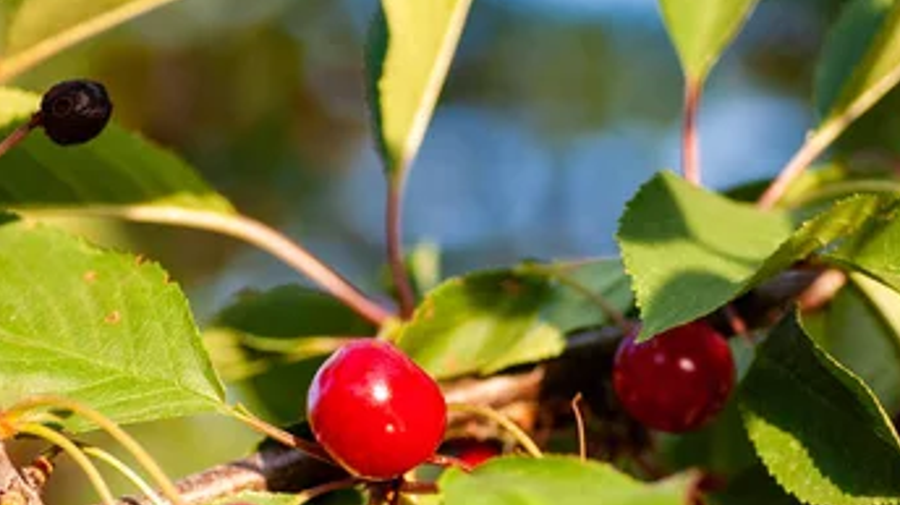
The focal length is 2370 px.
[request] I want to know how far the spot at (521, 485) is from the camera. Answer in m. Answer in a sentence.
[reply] Measured from the camera, the spot at (521, 485) is 0.267 metres away.
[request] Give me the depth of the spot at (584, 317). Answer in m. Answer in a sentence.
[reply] The camera is separated from the spot at (584, 317) by 0.353 metres.
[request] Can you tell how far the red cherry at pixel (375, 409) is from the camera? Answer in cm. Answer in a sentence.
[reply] The estimated depth of the red cherry at pixel (375, 409) from the camera is 28.9 centimetres.
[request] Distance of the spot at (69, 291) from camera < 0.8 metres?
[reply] Yes
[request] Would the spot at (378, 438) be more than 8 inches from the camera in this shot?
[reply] Yes
